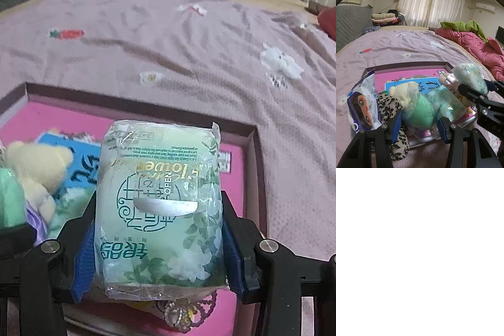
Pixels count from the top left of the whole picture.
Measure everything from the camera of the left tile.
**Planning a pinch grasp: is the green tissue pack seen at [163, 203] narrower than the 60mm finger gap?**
Yes.

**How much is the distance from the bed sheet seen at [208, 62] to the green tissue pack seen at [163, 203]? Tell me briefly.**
Estimated: 360mm.

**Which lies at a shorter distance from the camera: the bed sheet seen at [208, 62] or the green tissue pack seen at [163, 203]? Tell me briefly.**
The green tissue pack, it seems.

